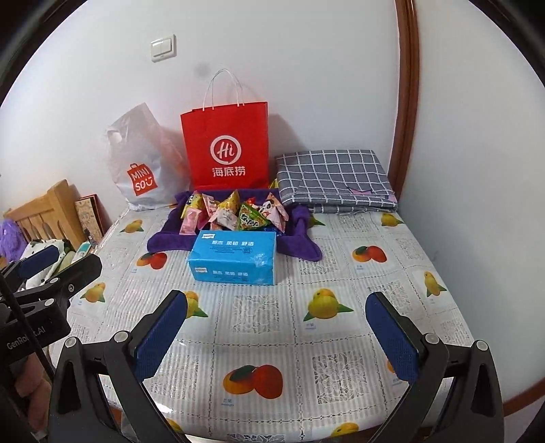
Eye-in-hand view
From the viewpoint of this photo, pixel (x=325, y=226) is 0.499 meters away.
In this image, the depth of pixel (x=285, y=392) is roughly 0.220 meters.
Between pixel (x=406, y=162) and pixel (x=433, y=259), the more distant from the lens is pixel (x=406, y=162).
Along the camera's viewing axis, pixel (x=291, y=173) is 0.578 meters out.
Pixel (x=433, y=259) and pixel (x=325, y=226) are 0.392 meters apart.
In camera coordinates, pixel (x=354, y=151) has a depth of 0.617 meters.
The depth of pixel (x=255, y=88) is 0.518 meters.
